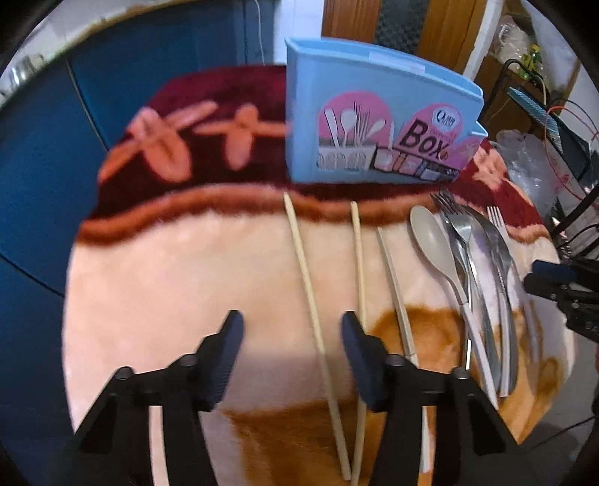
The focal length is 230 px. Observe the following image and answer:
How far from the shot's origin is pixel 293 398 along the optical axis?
10.9cm

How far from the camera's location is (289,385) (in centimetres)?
11.2

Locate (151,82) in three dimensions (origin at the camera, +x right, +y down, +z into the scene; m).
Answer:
(-0.415, -0.503, 0.429)

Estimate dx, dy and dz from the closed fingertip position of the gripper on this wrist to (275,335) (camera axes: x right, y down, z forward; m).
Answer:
(-0.010, 0.009, -0.007)

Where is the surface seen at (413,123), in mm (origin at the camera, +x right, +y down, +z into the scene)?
(84, -93, 127)

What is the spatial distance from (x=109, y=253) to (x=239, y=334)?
0.128 meters

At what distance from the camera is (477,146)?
153 mm

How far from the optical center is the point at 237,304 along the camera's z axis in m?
0.129

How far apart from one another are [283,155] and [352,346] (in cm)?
16.3

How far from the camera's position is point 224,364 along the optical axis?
82 mm

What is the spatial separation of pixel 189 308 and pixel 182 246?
1.69 inches

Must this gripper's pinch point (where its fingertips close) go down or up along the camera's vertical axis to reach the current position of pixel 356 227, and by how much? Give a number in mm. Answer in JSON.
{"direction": "up", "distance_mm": 54}

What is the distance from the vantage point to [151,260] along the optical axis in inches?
5.42

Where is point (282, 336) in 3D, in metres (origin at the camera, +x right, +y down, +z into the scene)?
(-0.006, 0.045, 0.123)

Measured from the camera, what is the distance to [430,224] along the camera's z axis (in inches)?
5.95

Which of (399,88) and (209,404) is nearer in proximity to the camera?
(209,404)

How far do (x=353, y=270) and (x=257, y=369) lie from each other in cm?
8.3

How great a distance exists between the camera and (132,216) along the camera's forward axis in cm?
15.3

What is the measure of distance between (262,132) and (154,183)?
4.43 inches

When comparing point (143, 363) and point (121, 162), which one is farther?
point (121, 162)

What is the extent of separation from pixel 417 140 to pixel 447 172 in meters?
0.071

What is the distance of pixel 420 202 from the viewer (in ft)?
0.565

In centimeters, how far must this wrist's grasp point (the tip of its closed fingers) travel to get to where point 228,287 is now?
4.2

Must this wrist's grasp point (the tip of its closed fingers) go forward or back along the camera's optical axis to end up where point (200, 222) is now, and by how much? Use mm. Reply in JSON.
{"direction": "forward", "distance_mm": 21}

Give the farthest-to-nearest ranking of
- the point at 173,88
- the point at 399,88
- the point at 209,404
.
the point at 173,88
the point at 399,88
the point at 209,404

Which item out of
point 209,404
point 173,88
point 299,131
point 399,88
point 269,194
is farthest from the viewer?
point 173,88
